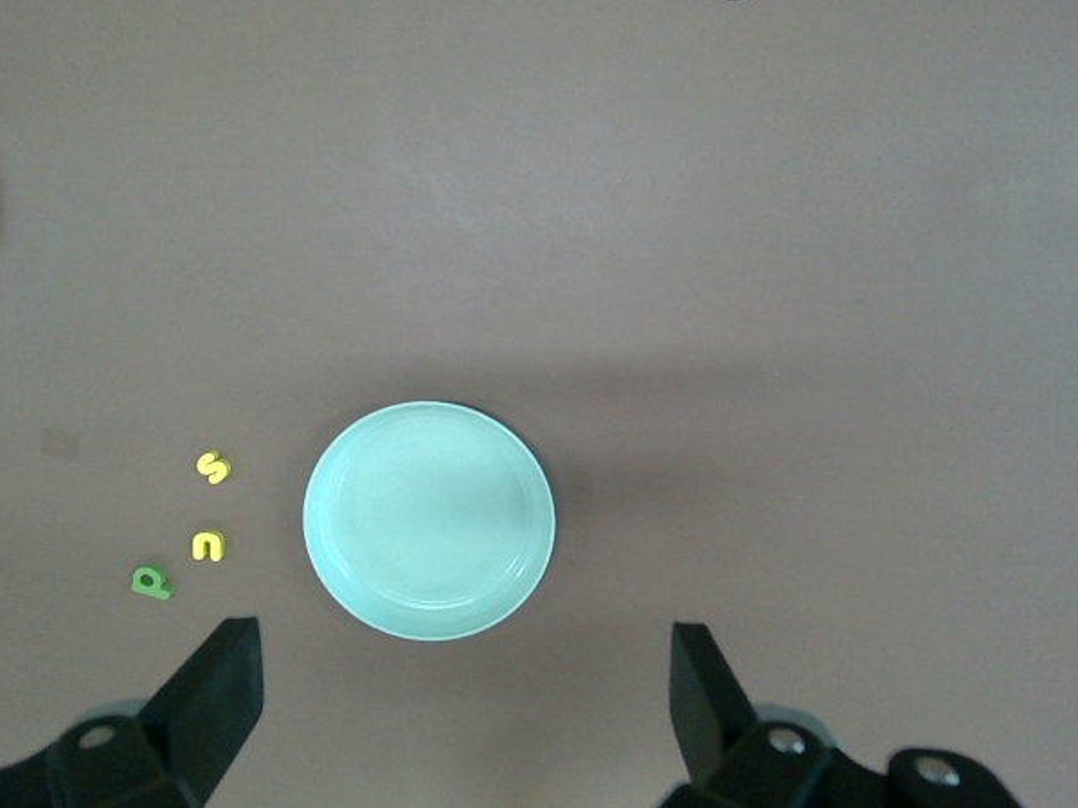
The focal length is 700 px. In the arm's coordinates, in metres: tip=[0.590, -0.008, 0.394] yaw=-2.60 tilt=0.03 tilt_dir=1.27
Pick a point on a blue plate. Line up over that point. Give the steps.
Blue plate: pixel (429, 508)
Spot straight below the gripper: (510, 394)
Gap right in the picture ~ -0.067 m
Gap up in the picture ~ -0.093 m
Picture right, in the arm's axes = (cos(yaw), sin(yaw)) = (cos(-2.60), sin(-2.60)) = (-0.857, -0.516)
Picture up, in the arm's axes = (-sin(yaw), cos(yaw)) = (0.516, -0.857)
Move = gap right * picture right + gap up * picture up = -0.067 * (-0.857, -0.516) + (-0.093) * (0.516, -0.857) = (0.009, 0.114) m
Goal = tip + move = (0.590, -0.008) + (0.009, 0.114) = (0.599, 0.106) m
Distance to move = sqrt(0.009**2 + 0.114**2) = 0.114 m
Lined up before moving (within 0.02 m)? 0.114 >= 0.02, so no
